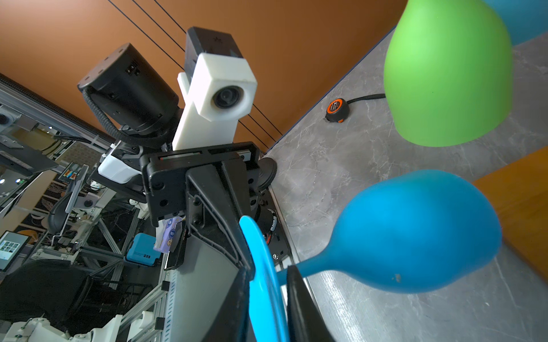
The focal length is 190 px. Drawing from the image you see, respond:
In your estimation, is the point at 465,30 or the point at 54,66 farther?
the point at 54,66

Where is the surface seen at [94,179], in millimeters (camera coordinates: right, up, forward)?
(-336, -25, 373)

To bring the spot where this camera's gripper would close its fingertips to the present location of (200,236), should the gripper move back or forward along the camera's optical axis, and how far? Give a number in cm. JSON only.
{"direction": "forward", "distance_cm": 6.1}

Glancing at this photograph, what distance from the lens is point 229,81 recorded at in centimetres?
11.4

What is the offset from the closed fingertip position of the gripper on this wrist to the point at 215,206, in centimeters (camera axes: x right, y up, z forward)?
(-3.4, 2.5, 3.6)

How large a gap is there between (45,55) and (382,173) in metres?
0.806

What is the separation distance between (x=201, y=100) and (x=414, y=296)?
35.3 centimetres

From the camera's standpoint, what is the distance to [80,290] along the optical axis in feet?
5.898

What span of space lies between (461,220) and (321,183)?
0.351 meters

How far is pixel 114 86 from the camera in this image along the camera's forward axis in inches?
6.20

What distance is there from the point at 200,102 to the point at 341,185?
14.81 inches

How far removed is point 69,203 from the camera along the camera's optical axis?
19.15 inches

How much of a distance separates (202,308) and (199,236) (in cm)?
49.0

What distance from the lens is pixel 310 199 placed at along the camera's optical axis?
460mm

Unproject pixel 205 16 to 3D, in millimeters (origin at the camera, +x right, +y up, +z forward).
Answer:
(-160, 359, 493)

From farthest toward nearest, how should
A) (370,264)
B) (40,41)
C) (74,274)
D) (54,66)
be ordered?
(74,274), (54,66), (40,41), (370,264)

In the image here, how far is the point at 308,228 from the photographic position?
42.8 cm

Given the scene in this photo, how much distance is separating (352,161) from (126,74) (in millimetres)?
421

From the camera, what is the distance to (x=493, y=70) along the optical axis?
0.429 feet

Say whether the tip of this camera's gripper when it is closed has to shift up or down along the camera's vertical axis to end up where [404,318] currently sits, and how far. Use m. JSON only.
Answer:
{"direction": "down", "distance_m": 0.145}

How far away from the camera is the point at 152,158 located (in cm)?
14.1

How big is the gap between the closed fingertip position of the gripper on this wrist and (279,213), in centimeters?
41.8

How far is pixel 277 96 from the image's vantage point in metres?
0.650

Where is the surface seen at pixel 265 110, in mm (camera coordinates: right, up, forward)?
(-9, 180, 666)

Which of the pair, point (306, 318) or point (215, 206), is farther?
point (215, 206)

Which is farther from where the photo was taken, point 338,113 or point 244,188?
point 338,113

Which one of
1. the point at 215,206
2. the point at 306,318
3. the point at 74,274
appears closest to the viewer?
the point at 306,318
